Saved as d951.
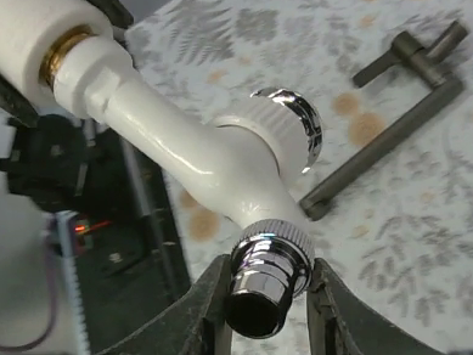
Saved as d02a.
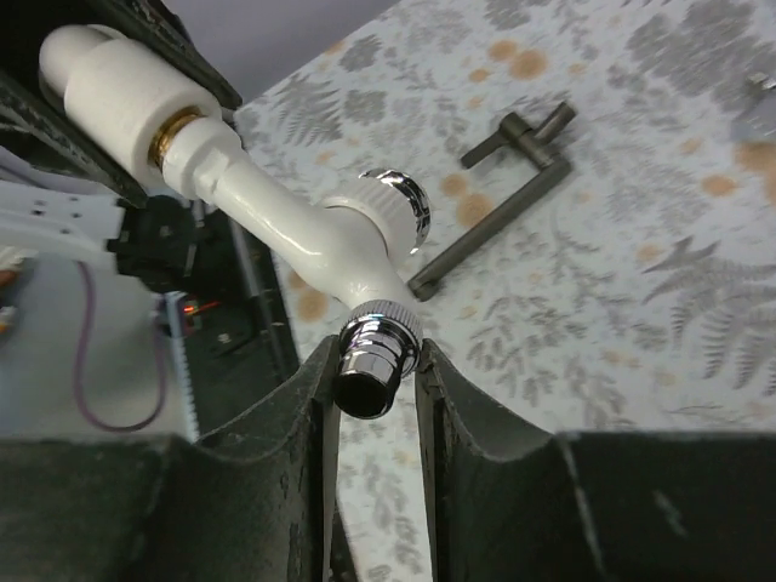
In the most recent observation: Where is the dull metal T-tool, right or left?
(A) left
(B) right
B
